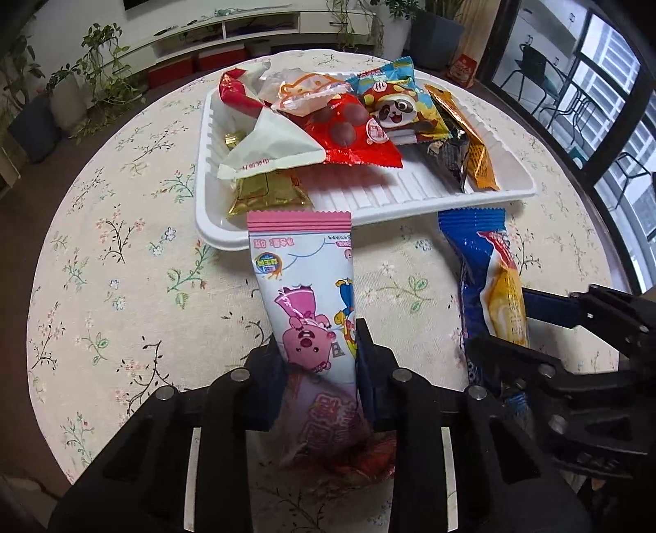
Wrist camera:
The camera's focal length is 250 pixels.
Seen from the camera, the pink packet at (306, 287) lies at a depth of 8.2 centimetres.
The surface at (353, 169) is at a depth of 18.0 centimetres.
Straight-line distance, the surface at (175, 144) to the surface at (239, 176): 13.2 centimetres.
The depth of the surface at (175, 144) is 18.7 centimetres.
